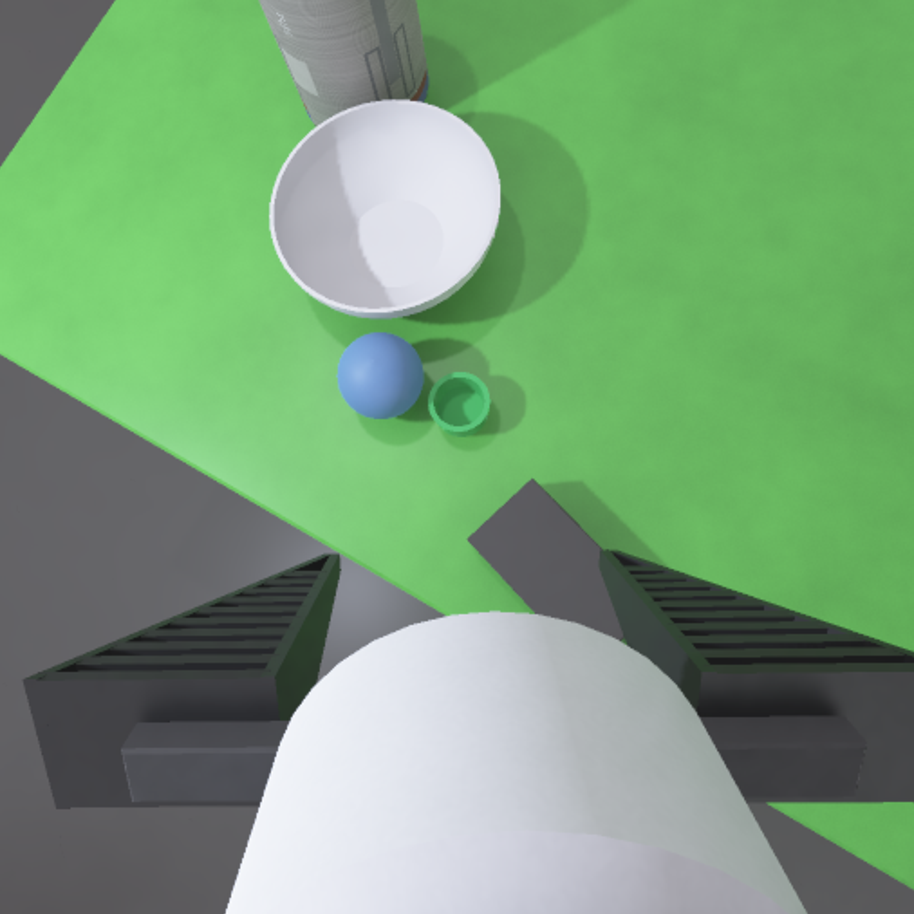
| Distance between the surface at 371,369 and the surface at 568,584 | 13.3 centimeters |
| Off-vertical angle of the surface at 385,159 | 47° |
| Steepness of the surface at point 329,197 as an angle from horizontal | 41° |
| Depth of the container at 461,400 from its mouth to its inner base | 1.3 centimeters |
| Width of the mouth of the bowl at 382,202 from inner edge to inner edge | 11.2 centimeters |
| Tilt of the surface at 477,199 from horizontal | 50° |
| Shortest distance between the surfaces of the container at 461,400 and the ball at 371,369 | 0.4 centimeters |
